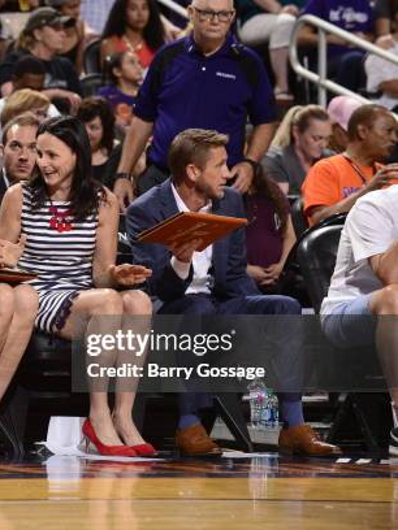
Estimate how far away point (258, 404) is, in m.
14.219
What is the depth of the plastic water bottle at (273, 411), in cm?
1407.8
